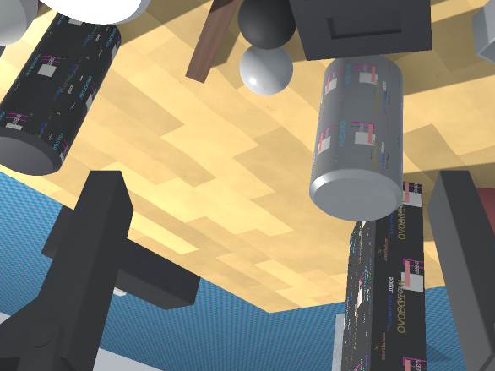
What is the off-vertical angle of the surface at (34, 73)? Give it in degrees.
0

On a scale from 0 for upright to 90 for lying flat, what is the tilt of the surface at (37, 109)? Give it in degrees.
0

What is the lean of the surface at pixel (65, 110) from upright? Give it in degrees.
0

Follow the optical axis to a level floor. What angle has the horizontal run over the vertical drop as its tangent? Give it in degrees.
59

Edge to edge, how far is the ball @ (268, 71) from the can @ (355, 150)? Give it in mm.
27

